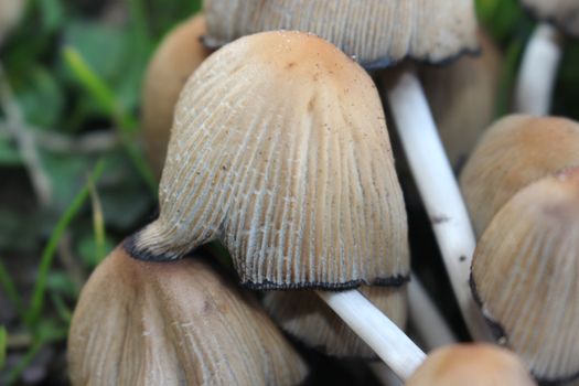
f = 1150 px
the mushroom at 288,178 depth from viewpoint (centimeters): 12
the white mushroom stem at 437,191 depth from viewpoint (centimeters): 14
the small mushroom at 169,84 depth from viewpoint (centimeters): 16
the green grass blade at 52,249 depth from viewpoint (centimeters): 15
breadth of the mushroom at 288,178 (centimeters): 3
